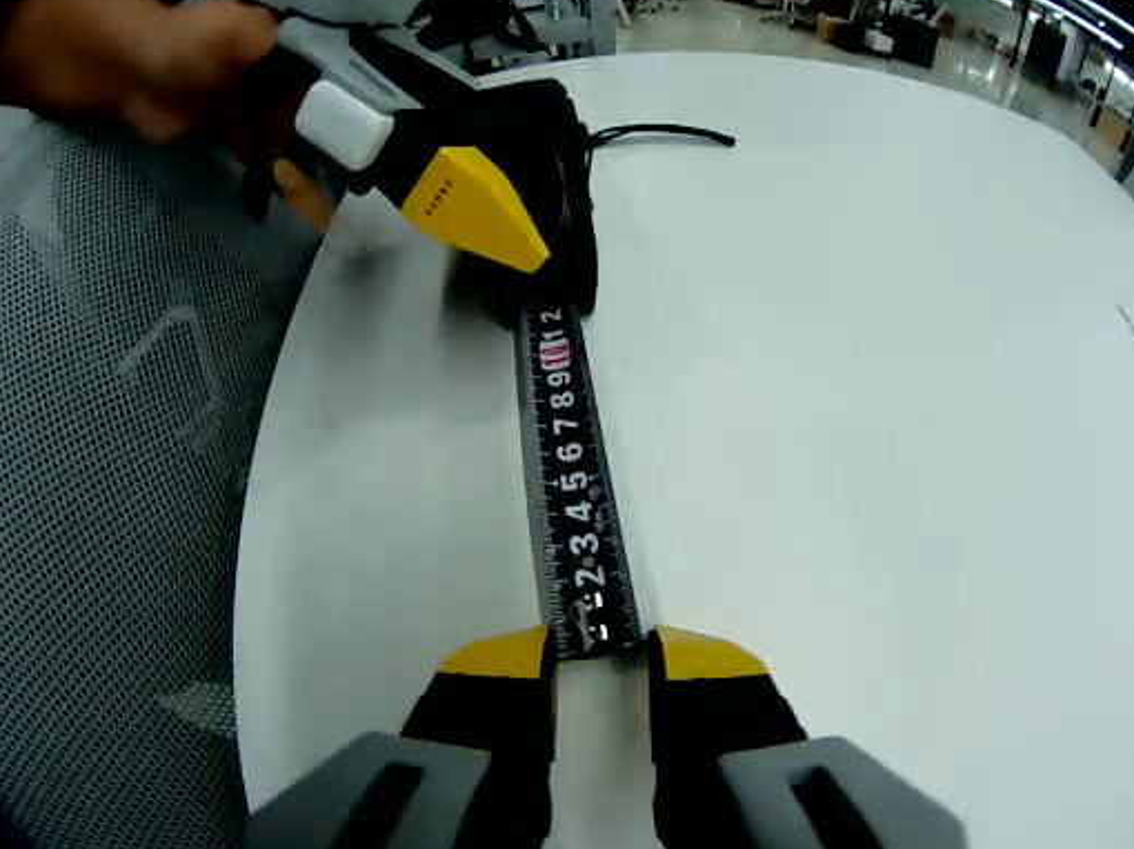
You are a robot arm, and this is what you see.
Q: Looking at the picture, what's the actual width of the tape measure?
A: 1 inch.
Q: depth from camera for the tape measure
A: 5 inches.
